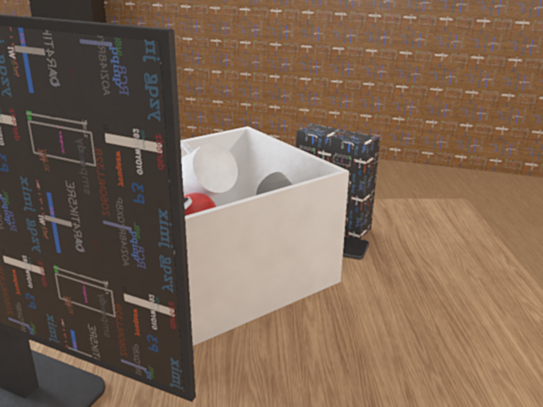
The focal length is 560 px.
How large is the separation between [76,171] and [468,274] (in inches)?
31.23

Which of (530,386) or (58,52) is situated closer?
(58,52)

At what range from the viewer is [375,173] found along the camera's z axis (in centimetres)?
117.0

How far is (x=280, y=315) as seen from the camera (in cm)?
94.7

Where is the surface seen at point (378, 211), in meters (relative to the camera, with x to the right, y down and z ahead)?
(0.250, 0.019, 1.314)

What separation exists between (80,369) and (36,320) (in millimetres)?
183

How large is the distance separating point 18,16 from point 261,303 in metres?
0.59

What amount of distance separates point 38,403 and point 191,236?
29.8 cm

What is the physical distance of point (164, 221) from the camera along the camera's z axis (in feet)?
1.67

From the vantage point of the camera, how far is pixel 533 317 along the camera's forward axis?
94.9 cm

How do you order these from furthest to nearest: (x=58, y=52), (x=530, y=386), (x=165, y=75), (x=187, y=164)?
(x=187, y=164), (x=530, y=386), (x=58, y=52), (x=165, y=75)

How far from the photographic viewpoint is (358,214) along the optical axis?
1.16 m

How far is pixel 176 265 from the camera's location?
1.716 ft

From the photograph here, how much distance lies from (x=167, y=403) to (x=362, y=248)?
20.83 inches

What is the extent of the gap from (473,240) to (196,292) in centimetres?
64.6

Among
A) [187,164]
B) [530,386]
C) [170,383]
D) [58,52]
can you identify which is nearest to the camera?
[58,52]

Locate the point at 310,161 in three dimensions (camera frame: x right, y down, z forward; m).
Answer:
(0.071, -0.075, 1.012)

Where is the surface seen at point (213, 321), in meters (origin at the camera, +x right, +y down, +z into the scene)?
(-0.091, 0.185, 0.881)

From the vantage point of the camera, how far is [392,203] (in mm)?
1353

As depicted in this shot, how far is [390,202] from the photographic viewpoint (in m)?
1.36

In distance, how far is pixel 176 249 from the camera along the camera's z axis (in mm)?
515

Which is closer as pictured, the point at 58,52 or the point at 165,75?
the point at 165,75
